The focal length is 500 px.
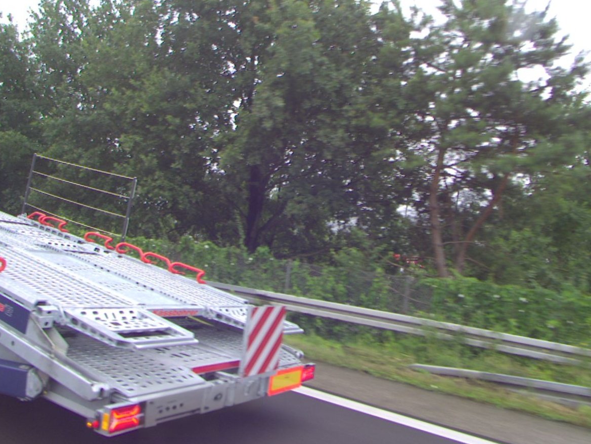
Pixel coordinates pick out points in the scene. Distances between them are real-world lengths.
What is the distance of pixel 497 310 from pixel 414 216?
656cm

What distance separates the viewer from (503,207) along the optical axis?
13.1m

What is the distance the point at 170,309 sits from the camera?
3.86 m

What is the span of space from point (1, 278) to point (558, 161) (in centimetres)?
977

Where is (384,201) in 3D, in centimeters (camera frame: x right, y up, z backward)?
(263, 58, -1492)

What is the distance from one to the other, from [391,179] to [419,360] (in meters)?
6.59

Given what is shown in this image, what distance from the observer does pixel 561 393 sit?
688 cm

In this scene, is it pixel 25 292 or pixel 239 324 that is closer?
pixel 25 292

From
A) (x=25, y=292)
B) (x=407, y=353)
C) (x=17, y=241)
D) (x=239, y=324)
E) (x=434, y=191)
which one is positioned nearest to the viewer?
(x=25, y=292)

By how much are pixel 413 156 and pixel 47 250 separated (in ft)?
27.7

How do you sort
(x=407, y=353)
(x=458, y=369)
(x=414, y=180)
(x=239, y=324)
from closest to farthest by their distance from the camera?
(x=239, y=324), (x=458, y=369), (x=407, y=353), (x=414, y=180)

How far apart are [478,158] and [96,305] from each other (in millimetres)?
9262

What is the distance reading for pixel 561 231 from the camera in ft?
56.5

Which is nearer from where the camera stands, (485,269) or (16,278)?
(16,278)

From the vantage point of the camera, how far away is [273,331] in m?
4.29

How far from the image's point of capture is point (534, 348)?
8.30 meters

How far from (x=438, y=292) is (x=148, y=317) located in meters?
7.52

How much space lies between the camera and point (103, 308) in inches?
131

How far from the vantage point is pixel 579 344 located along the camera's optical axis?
8278 mm

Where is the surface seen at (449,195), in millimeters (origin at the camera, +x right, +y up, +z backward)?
(4016, 658, -13266)

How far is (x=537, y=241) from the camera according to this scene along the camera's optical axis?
637 inches

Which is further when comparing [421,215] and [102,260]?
[421,215]

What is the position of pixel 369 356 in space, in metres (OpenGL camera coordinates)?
(1.21, -2.11, -8.08)
